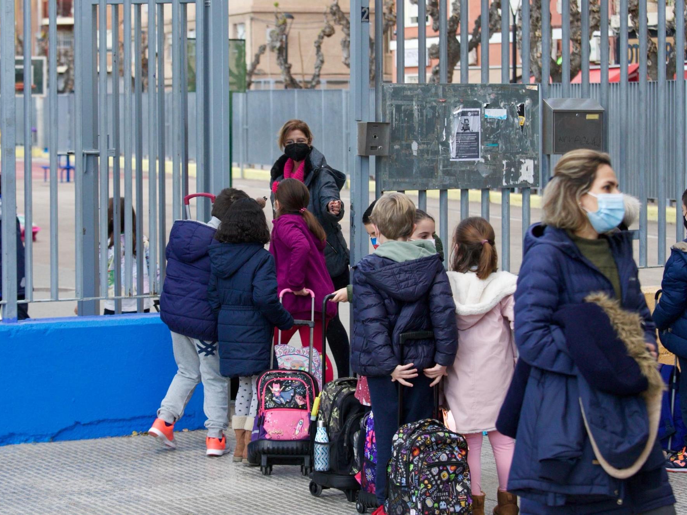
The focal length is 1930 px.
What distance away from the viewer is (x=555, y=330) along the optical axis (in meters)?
6.45

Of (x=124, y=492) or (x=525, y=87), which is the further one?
(x=525, y=87)

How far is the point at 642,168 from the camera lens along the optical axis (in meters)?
12.9

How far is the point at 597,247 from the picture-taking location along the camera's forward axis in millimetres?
6626

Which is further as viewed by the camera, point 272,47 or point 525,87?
point 272,47

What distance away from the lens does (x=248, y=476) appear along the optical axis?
1055 cm

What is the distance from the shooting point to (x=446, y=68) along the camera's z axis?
11830 mm

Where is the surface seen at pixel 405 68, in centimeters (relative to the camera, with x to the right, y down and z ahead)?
(39, -118, 1200)

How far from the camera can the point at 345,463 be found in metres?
9.70

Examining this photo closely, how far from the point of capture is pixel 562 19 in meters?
12.0

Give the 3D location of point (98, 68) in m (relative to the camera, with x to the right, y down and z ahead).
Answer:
(-1.64, -1.26, 12.83)

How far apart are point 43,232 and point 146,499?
2518cm

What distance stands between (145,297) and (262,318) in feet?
5.42

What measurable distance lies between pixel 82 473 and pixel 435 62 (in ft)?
138

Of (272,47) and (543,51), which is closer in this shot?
(543,51)

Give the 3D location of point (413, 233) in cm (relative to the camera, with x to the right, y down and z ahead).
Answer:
(35, -12, 950)

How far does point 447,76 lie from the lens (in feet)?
39.3

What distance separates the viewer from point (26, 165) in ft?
37.5

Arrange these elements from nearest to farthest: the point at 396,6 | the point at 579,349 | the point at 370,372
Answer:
the point at 579,349 < the point at 370,372 < the point at 396,6

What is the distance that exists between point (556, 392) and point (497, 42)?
50.0 metres

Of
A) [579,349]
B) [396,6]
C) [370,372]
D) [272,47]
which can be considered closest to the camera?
[579,349]

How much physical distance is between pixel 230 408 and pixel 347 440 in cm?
346

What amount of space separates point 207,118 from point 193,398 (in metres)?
1.80
